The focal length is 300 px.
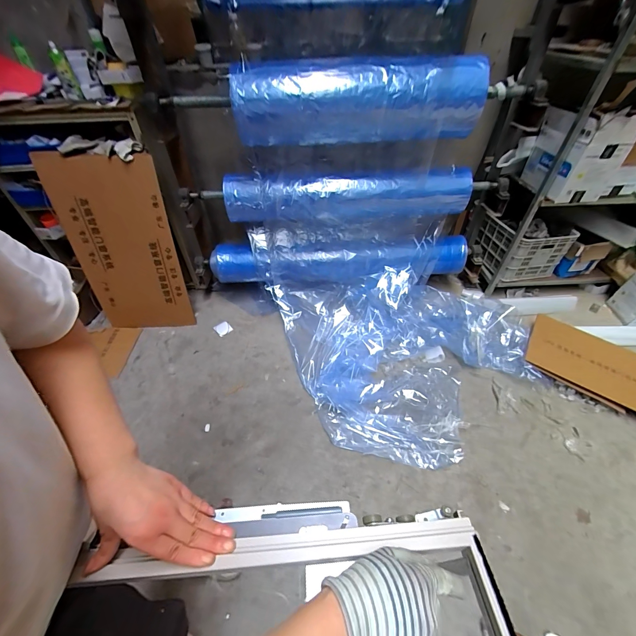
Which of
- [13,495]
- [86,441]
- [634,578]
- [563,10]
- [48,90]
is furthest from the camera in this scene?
[48,90]

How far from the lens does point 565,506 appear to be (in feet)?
3.67

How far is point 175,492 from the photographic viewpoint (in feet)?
1.13

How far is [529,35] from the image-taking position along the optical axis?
149.6 cm

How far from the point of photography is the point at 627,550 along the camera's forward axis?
3.355 feet

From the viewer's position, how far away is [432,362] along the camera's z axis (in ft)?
5.13

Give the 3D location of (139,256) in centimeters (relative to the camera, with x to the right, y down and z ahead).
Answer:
(-92.3, -31.8, 153.5)

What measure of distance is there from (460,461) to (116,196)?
76.11 inches

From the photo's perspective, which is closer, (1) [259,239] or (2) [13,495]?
(2) [13,495]

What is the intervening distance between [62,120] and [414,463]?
6.992ft

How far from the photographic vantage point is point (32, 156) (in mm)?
1336

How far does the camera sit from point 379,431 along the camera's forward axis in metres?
1.32

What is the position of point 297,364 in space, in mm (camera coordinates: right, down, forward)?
(-105, 240, 1533)

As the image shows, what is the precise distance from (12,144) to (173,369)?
4.069ft

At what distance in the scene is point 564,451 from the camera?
4.127 ft

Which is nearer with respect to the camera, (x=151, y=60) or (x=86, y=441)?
(x=86, y=441)

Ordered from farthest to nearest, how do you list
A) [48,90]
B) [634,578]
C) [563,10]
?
[48,90] → [563,10] → [634,578]

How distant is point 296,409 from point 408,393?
1.749 feet

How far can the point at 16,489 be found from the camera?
8.89 inches

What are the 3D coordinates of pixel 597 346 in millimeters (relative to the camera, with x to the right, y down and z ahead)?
(1476, 152, 1580)

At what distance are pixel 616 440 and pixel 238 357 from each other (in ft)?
5.83

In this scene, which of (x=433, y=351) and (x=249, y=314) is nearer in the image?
(x=433, y=351)

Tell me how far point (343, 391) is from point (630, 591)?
1.11 m
